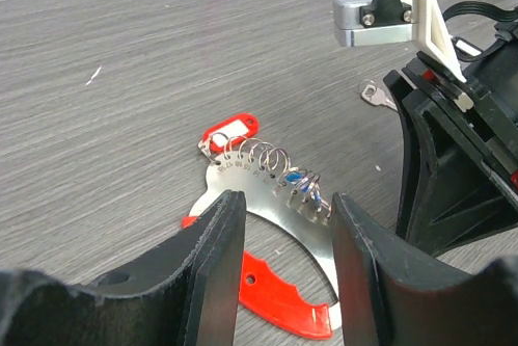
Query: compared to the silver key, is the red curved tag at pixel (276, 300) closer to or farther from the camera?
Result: closer
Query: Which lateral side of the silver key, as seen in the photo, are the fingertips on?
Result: left
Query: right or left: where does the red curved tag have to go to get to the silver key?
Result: right
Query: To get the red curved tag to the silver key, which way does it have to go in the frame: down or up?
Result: up
